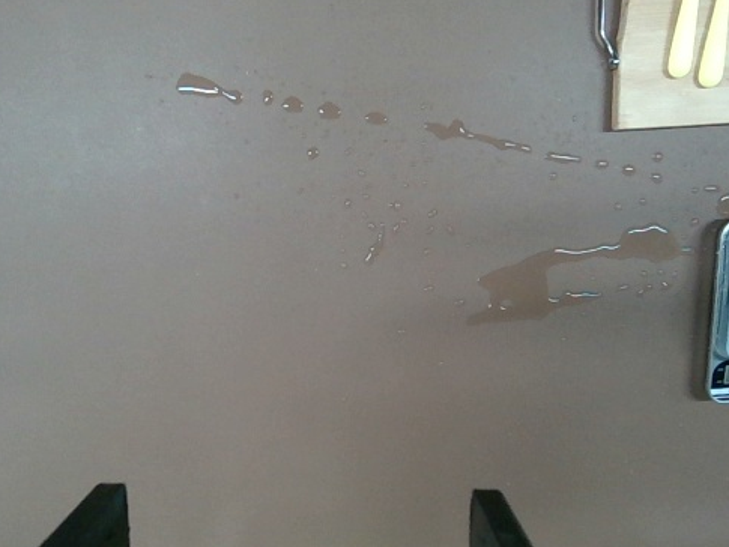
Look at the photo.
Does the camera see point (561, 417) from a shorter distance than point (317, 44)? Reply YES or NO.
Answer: NO
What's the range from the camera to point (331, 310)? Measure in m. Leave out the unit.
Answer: 0.622
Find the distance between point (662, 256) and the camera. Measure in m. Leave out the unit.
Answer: 0.637
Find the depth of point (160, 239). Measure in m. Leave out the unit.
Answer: 0.596
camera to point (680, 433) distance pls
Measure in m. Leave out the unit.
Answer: 0.676
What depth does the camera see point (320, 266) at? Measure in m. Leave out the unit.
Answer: 0.613
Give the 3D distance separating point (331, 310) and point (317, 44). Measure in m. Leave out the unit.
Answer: 0.267
